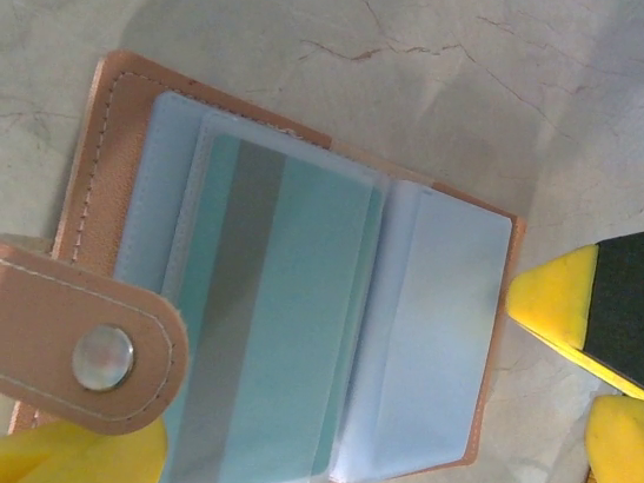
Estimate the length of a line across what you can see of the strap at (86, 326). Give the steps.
Actual size ≈ 2.1 cm
Endpoints: (56, 414), (103, 277)
Apparent size = √((103 − 56)² + (414 − 277)²) = 145 px
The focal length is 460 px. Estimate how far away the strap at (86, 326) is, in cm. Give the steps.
Distance = focal length × actual size / apparent size = 460 × 2.1 / 145 = 6.7 cm
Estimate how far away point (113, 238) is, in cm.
9.6
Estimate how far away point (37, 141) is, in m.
0.090
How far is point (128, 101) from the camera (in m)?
0.097
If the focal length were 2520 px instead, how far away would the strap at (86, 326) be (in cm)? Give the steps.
Distance = focal length × actual size / apparent size = 2520 × 2.1 / 145 = 36.5 cm
